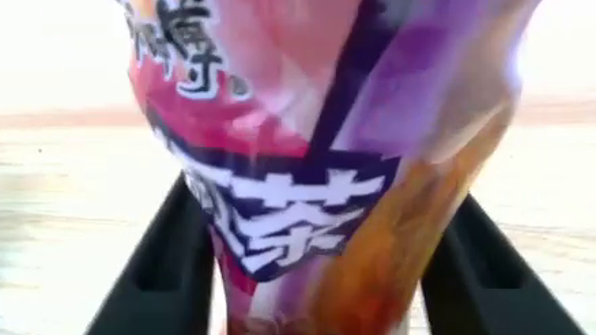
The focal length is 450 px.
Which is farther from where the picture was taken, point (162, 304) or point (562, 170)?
point (562, 170)

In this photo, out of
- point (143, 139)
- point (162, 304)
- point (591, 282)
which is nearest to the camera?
point (162, 304)

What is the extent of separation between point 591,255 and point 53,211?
0.915 ft

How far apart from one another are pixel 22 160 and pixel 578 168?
0.349 m

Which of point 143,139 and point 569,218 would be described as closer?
point 569,218

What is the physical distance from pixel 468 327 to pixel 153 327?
0.056m

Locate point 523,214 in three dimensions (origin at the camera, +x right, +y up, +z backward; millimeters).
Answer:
(110, -23, -219)

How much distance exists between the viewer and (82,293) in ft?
0.679

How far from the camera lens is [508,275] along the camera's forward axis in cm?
8.6

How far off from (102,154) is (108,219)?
67 millimetres

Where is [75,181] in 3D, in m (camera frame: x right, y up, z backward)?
(-0.141, -0.009, -0.275)

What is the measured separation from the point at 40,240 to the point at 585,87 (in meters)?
0.340

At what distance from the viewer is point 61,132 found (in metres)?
0.321

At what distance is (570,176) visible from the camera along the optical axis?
0.235 metres

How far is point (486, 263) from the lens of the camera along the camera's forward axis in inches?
3.52

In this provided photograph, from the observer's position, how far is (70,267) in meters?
0.220

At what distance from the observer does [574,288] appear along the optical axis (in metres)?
0.186

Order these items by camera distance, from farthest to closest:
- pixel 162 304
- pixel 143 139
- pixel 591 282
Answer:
pixel 143 139, pixel 591 282, pixel 162 304

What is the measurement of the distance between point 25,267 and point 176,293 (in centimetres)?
19.0

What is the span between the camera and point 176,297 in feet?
0.256

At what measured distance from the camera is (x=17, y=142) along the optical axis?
1.051 ft

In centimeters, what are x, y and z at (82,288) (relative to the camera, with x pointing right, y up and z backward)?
(-10.5, -5.9, -20.9)
